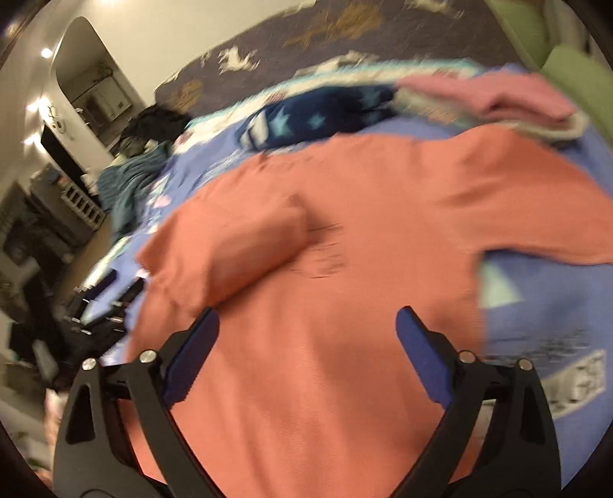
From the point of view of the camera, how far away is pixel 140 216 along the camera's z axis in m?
0.735

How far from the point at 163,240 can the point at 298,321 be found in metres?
0.241

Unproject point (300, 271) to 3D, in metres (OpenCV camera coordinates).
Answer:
(-0.006, 0.023, 0.191)

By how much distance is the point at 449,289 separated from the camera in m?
0.132

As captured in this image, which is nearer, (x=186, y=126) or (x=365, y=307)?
(x=365, y=307)

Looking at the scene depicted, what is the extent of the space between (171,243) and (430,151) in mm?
345

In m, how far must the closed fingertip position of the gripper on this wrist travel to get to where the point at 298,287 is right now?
0.054

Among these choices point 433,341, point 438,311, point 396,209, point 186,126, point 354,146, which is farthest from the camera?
point 186,126

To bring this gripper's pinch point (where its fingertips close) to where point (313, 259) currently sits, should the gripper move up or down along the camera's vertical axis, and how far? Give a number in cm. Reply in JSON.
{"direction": "up", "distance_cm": 2.3}

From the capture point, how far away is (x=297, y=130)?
1.160 feet

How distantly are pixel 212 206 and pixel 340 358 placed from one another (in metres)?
0.260

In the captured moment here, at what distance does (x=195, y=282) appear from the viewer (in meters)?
0.196

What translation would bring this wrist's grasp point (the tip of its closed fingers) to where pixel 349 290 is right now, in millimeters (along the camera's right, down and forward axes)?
(29, -3, 35)

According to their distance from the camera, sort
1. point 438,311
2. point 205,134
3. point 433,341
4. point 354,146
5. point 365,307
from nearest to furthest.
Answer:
point 433,341 → point 438,311 → point 365,307 → point 354,146 → point 205,134

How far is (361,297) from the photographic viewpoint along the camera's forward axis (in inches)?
6.21

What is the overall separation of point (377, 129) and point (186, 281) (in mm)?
310

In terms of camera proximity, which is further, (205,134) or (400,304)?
(205,134)

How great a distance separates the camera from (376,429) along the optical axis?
0.100 metres

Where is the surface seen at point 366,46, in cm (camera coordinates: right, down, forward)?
(22.0, -73.0, 62.4)

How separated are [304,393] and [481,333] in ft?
0.393

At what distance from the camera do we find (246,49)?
82.7 cm

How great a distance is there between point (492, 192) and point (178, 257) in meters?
0.343

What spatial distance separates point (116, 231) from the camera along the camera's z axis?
0.732 m

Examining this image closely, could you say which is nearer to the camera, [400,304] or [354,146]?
[400,304]

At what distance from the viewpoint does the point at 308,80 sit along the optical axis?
642 mm

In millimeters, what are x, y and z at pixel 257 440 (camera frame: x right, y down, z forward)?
(-34, 135, 116)

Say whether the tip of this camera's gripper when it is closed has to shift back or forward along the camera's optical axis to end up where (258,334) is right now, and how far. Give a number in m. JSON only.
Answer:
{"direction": "forward", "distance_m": 0.041}
